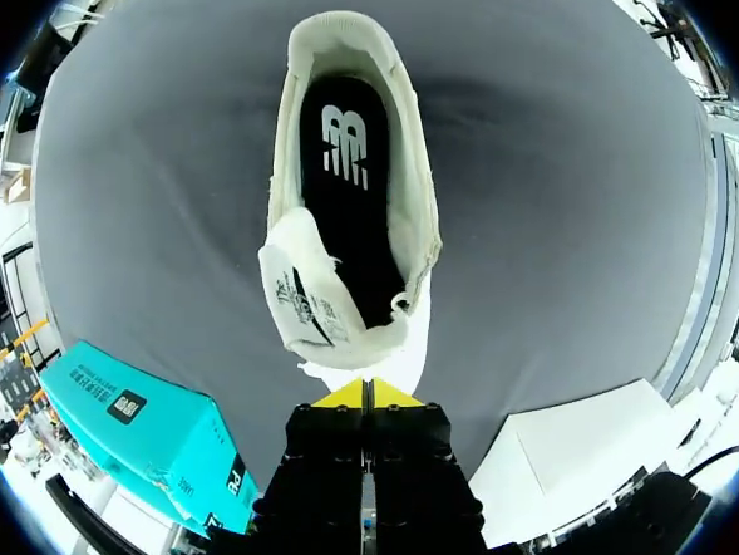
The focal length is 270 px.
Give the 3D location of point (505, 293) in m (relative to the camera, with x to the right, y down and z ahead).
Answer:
(0.129, 0.015, 0.229)

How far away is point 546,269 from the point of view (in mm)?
221

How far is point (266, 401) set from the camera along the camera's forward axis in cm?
28.0

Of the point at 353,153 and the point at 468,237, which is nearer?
the point at 353,153

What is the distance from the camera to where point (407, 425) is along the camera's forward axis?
0.237 ft

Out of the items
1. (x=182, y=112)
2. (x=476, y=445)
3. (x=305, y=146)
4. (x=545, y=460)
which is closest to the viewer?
(x=305, y=146)

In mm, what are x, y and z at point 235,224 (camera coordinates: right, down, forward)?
(-120, -48, 213)

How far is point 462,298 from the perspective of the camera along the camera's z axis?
0.760 ft

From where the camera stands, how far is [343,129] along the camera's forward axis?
0.505ft

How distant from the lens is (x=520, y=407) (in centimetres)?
28.0

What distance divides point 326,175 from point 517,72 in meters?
0.20

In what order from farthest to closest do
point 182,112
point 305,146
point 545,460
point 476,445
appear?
point 476,445 → point 545,460 → point 182,112 → point 305,146

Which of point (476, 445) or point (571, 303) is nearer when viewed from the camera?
point (571, 303)

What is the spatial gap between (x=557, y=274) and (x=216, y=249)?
1.111ft

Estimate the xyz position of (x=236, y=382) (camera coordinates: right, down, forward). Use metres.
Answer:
(-0.160, 0.126, 0.272)

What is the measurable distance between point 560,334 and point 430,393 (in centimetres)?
16.7

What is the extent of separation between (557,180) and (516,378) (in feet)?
0.73

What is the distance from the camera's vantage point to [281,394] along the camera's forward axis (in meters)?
0.27

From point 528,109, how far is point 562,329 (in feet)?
0.78

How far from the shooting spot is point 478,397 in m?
0.27

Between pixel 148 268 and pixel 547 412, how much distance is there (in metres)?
0.55

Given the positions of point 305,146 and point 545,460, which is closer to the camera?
point 305,146

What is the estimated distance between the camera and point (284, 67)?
0.17m
